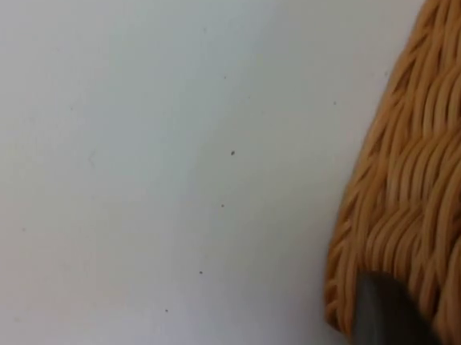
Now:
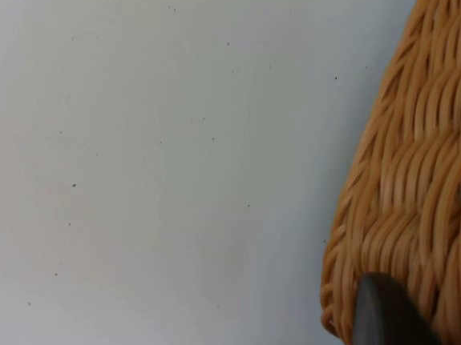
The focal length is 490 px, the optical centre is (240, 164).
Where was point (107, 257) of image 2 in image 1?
[260, 252]
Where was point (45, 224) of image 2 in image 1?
[193, 203]
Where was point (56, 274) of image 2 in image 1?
[200, 272]
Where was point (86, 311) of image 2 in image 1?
[230, 323]
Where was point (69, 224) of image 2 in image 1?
[221, 205]
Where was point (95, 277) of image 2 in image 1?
[244, 278]
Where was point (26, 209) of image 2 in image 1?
[172, 181]
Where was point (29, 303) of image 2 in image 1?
[166, 310]
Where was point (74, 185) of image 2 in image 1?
[229, 152]
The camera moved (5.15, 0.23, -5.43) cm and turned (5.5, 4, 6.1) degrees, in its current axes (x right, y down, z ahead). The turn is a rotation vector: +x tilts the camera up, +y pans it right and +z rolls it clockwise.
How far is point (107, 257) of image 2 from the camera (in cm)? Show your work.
Same point in image 1: (260, 252)
Lens distortion: small
With the camera's turn undone = (260, 252) rotated by (-5.5, -4, -6.1) degrees = (238, 300)
Shift in x = 238 − 107 = 131 px
Pixels from centre = 238 − 240 = -2 px
Depth = (focal length × move right − pixels from centre × move ahead) / shift = (490 × 5.15 − (-2) × (-5.43)) / 131 = (2523.5 − 10.86) / 131 = 2512.64 / 131 = 19.2 cm
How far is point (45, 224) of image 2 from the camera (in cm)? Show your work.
Same point in image 1: (193, 203)
Lens distortion: small
With the camera's turn undone = (193, 203) rotated by (-5.5, -4, -6.1) degrees = (164, 258)
Shift in x = 164 − 45 = 119 px
Pixels from centre = 164 − 240 = -76 px
Depth = (focal length × move right − pixels from centre × move ahead) / shift = (490 × 5.15 − (-76) × (-5.43)) / 119 = (2523.5 − 412.68) / 119 = 2110.82 / 119 = 17.7 cm
